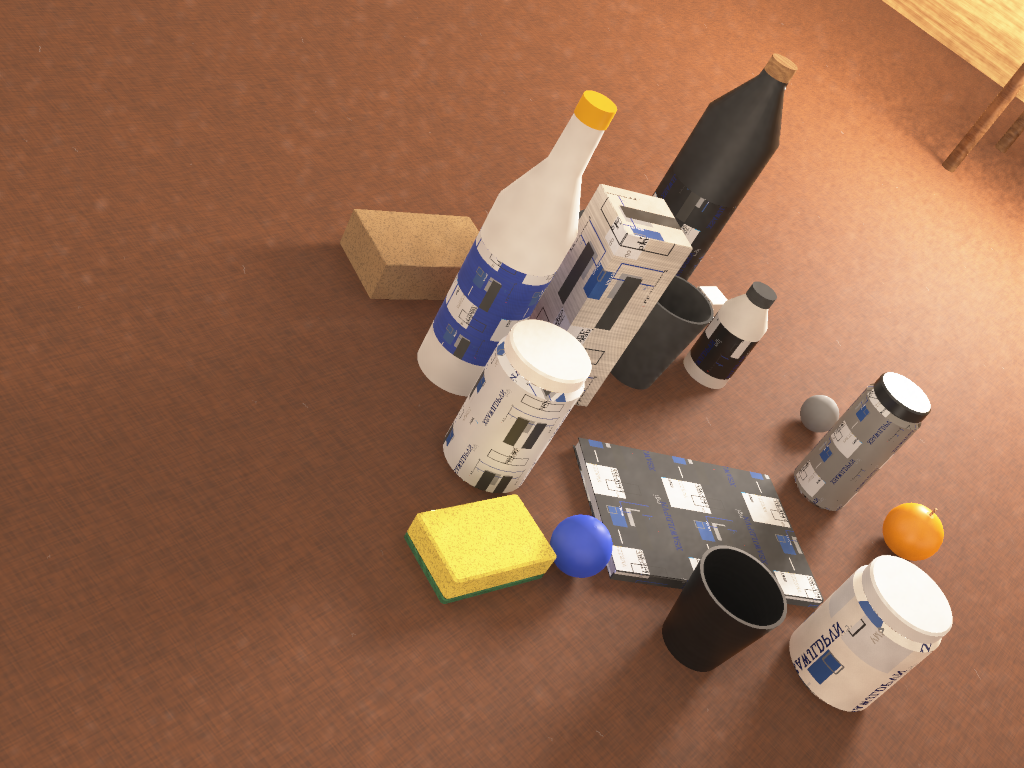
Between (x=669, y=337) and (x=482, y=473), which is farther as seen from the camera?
(x=669, y=337)

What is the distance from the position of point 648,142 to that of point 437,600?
39.32 inches

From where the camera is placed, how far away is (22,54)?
3.598 ft

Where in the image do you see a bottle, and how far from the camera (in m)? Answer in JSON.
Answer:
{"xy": [730, 336], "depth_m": 1.163}

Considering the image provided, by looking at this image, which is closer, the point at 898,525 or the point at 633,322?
the point at 633,322

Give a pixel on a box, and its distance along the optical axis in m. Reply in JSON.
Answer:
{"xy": [407, 252], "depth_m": 1.057}

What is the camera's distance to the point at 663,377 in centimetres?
118.0

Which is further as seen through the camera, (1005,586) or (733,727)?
(1005,586)

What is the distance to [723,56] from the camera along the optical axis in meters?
2.086

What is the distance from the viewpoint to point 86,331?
864 mm

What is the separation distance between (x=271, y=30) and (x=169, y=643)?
2.982 ft

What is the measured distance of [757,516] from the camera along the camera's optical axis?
1.052m

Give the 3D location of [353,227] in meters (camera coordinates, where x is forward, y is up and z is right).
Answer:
(1.075, 0.156, -0.158)

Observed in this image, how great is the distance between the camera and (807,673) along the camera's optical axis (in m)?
0.918

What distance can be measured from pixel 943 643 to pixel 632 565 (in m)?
0.357

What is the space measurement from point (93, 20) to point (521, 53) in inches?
26.54

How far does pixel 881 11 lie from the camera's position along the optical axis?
2.985 m

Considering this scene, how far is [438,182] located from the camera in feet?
4.175

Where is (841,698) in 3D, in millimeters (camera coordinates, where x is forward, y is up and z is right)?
(908, -264, 277)
